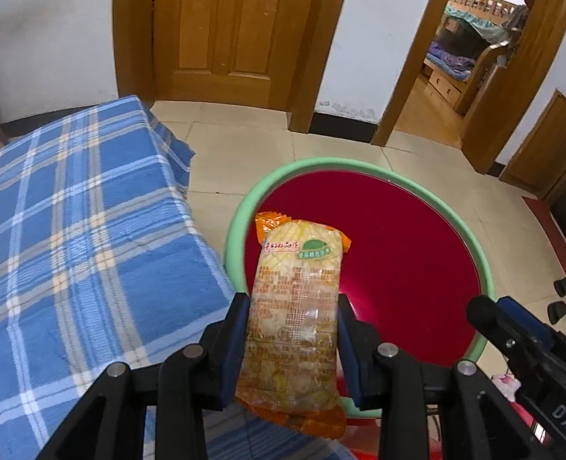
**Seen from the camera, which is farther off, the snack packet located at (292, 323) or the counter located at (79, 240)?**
counter

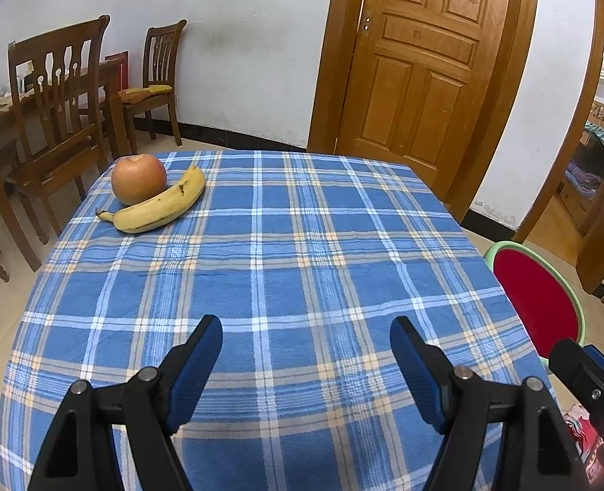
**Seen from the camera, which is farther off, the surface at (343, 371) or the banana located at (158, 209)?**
banana located at (158, 209)

